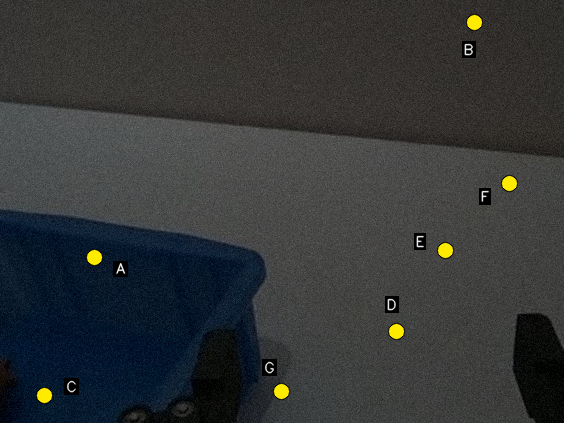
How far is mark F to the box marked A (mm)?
296

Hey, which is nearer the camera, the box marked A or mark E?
box marked A

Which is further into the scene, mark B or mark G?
mark B

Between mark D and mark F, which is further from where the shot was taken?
mark F

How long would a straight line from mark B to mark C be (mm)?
374

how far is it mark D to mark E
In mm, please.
78

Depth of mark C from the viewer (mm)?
374

